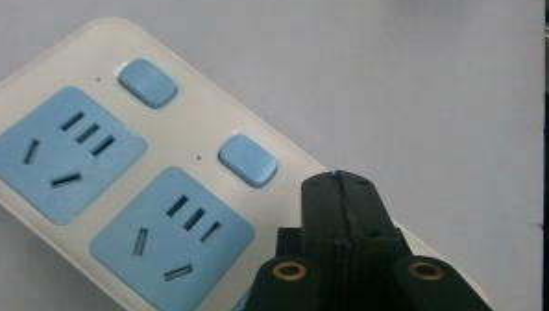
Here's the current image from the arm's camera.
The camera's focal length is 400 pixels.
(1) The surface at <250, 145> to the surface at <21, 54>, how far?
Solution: Roughly 0.107 m
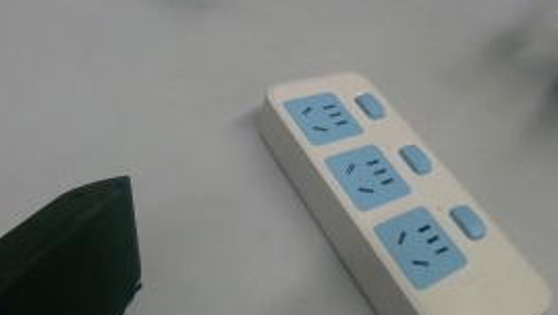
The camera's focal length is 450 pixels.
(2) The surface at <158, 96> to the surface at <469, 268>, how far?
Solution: Roughly 0.192 m
